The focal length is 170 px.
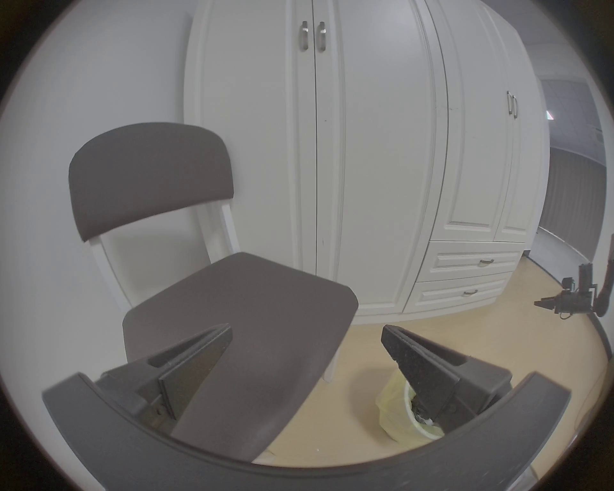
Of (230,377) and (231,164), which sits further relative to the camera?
(231,164)

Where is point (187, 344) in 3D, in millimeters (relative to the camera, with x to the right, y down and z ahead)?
(-55, 45, 59)

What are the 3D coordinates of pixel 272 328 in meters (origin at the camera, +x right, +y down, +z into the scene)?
(-0.053, 0.126, 0.235)

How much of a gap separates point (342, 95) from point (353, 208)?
0.310 meters

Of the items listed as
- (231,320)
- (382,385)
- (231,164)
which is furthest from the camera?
(382,385)

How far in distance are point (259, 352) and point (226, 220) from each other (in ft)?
1.203

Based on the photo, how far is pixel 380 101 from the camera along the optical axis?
1.066 feet

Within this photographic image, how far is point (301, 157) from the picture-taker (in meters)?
0.407

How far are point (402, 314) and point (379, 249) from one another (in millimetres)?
401

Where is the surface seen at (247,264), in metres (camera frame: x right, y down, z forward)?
(-0.151, 0.047, 0.407)

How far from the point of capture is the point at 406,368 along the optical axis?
6.1cm

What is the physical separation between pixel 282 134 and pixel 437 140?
0.447 m

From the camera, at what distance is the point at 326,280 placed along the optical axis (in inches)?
13.55

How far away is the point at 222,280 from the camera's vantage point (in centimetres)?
34.3

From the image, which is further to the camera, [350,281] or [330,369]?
[350,281]

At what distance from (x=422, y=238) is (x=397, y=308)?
34.4 centimetres

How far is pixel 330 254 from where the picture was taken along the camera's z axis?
537mm

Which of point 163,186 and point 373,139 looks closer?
point 163,186

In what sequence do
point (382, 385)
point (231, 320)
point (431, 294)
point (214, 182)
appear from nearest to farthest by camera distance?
1. point (231, 320)
2. point (214, 182)
3. point (382, 385)
4. point (431, 294)

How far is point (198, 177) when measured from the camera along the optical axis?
0.328 m

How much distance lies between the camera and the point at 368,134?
0.370 metres

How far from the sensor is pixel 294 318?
0.255 m

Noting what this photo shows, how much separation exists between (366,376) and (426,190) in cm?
67.5
